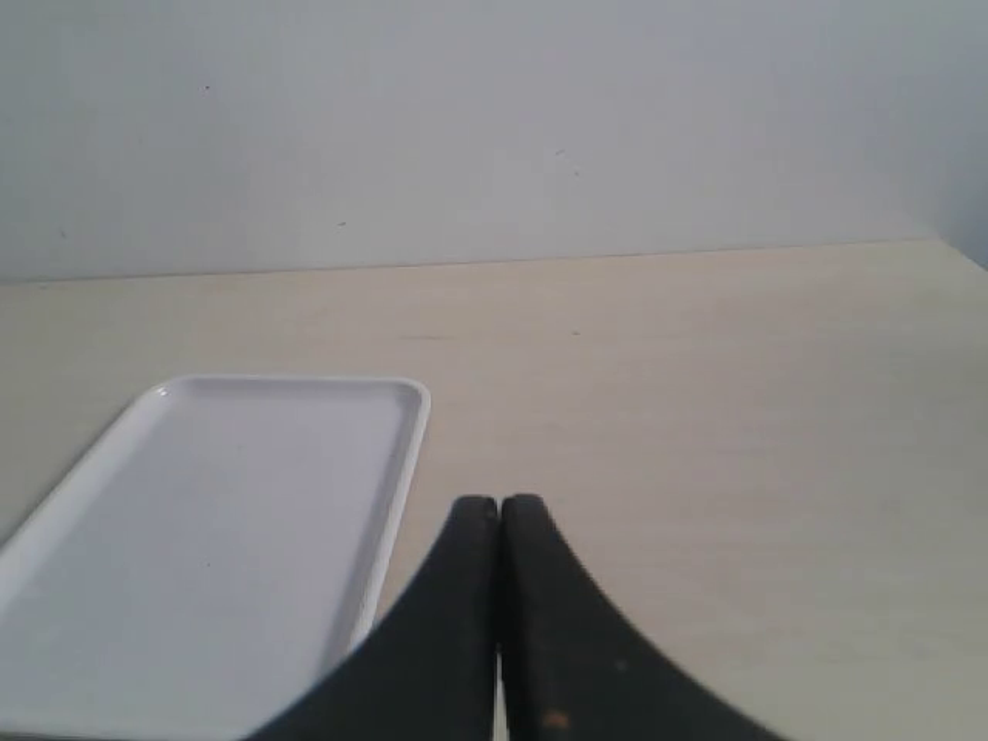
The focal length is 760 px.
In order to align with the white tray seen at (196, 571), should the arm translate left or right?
For the white tray seen at (196, 571), it's left.
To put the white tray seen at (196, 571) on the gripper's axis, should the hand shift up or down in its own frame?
Move down.
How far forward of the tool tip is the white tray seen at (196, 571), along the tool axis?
Roughly 216 millimeters ahead of the tips.
